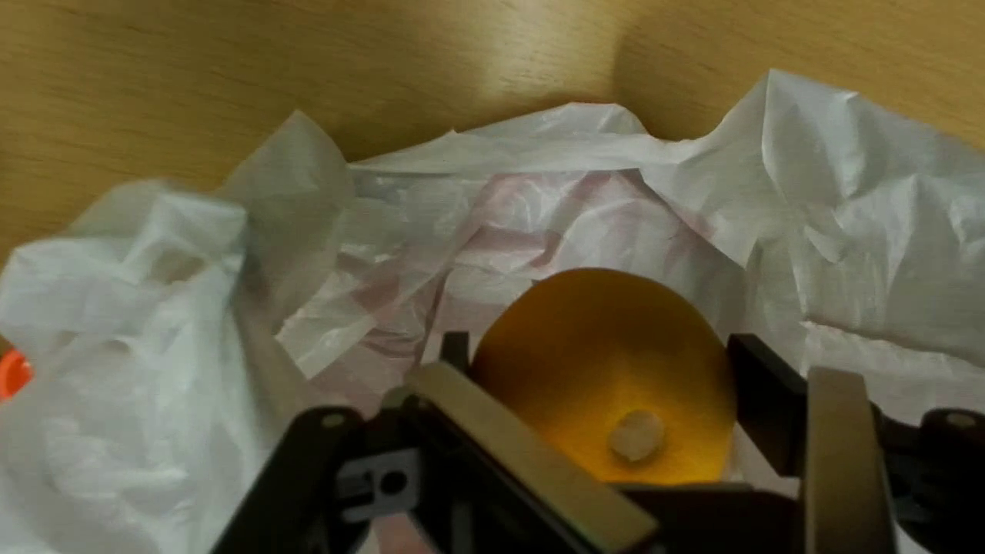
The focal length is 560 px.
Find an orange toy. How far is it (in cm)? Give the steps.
Position in the image: (600, 351)
Edges: (524, 294), (726, 461)
Size in pixels = sqrt((726 - 524)^2 + (461 - 294)^2) = 262 px
True size: about 6.6 cm
Depth = focal length * true size / size in pixels = 560 * 6.6 / 262 = 14.1 cm
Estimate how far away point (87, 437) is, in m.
0.151
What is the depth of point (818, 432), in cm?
10.6
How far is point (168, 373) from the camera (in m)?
0.163
